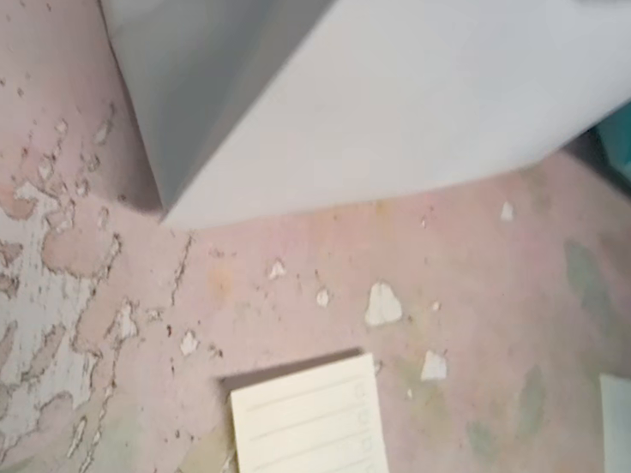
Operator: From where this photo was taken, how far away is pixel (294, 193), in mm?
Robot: About 206 millimetres from the camera.
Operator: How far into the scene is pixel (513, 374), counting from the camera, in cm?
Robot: Roughly 30.2 centimetres from the viewpoint.
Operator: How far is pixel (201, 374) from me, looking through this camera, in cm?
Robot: That's 19.5 centimetres.
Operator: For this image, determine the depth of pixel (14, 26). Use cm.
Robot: 17.8 centimetres, roughly.
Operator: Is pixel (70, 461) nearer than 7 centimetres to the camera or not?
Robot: nope
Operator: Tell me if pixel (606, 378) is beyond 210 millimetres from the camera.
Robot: yep
